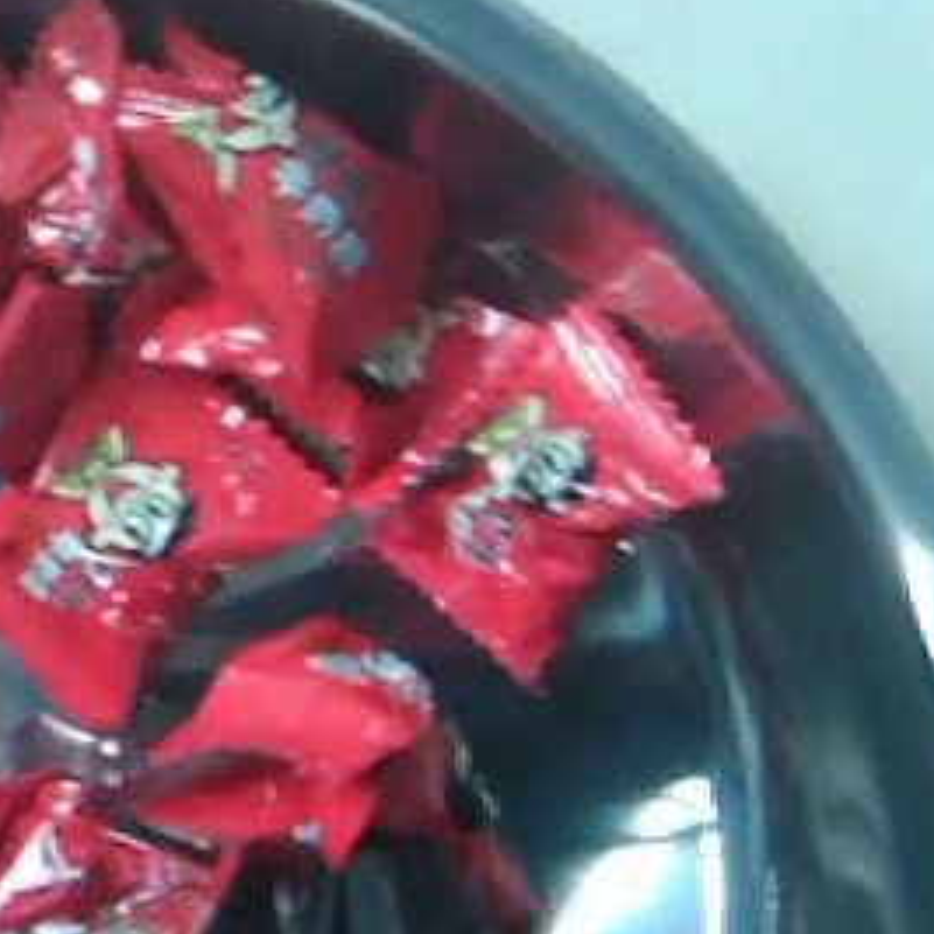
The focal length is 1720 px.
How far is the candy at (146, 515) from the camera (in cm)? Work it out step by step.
Real size ≈ 4.0 cm
Endpoints: (16, 646), (248, 414)
Size in the image = √((248 - 16)² + (646 - 414)²) = 328 px
Depth = focal length · real size / size in the image = 1720 · 4.0 / 328 = 21.0 cm
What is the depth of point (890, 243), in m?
0.20
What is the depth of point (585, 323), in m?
0.19
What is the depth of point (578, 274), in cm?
19.0
